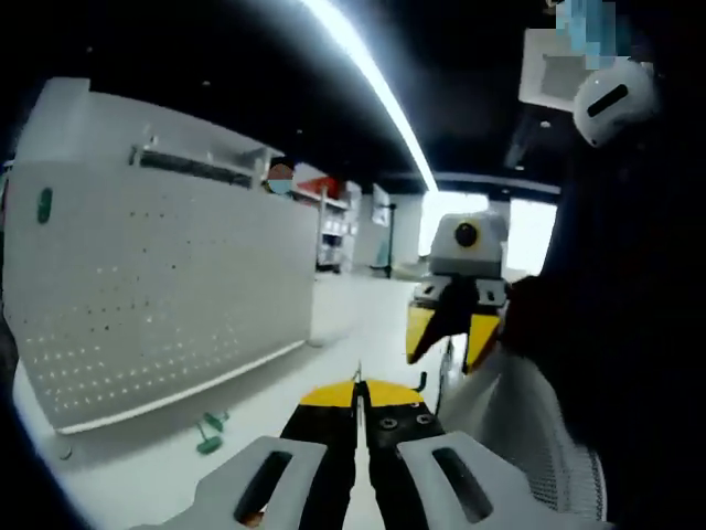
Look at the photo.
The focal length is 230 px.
In this image, the point at (354, 78) is behind the point at (224, 340) by roughly 161.9 centimetres.
A string stretched from the point at (544, 243) to the point at (224, 340) would measure 583.3 centimetres.
The depth at the point at (206, 198) is 31.7 centimetres.
The point at (314, 414) is at a depth of 7.2 centimetres.
